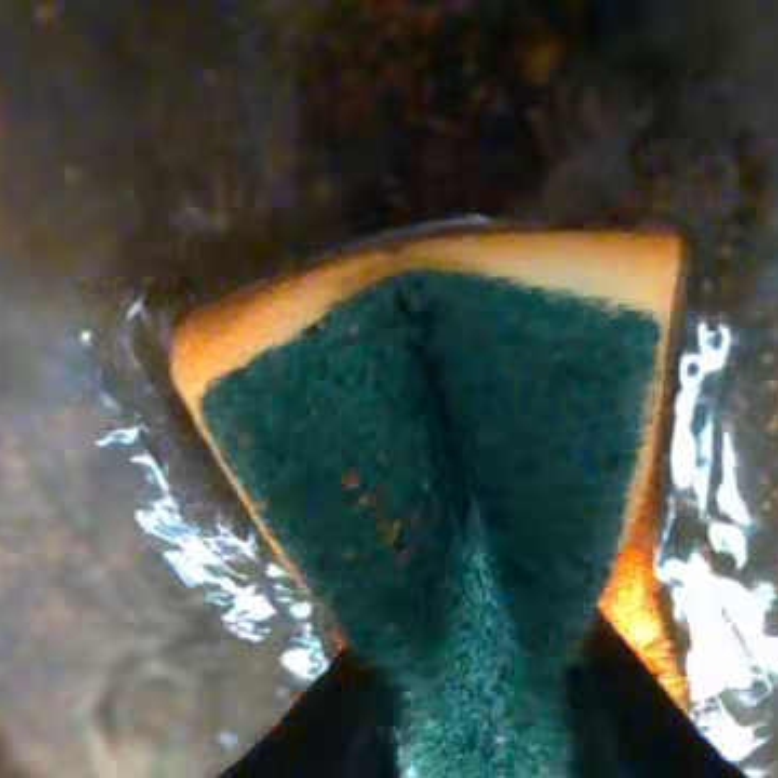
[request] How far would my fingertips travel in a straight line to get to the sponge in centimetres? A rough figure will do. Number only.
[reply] 4
